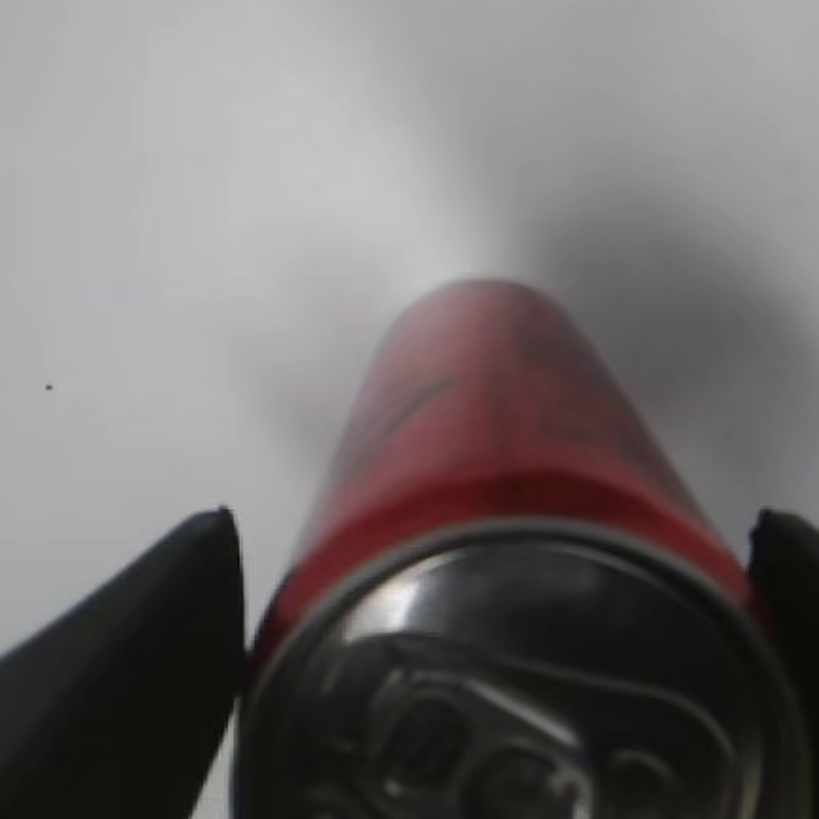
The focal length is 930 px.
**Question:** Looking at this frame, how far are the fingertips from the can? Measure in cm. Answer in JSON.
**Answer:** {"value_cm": 3.4}

